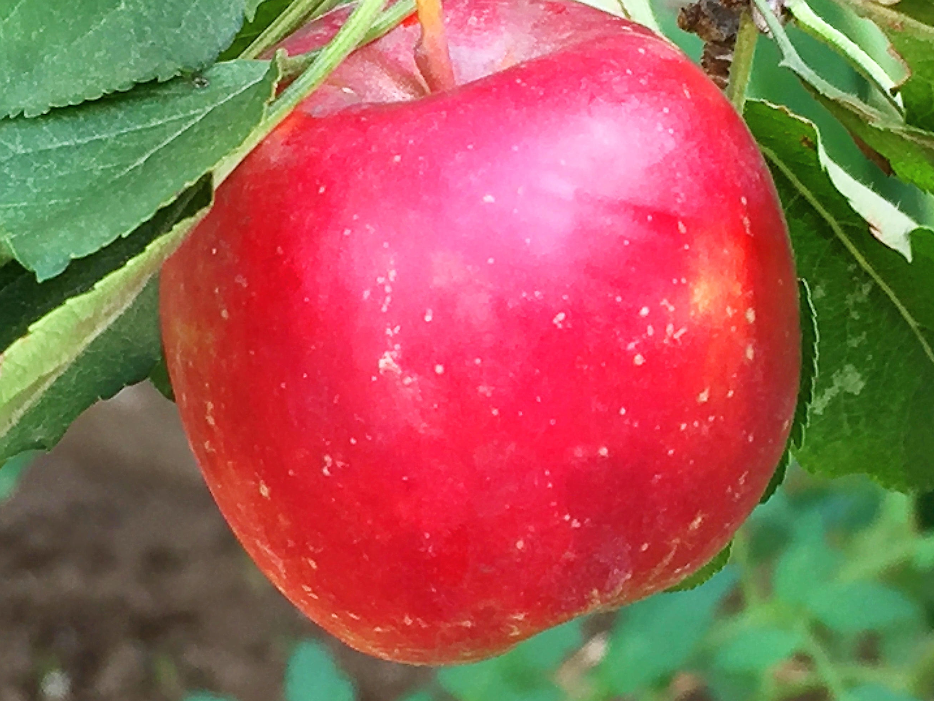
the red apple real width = 75 millimeters
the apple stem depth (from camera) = 225 millimeters
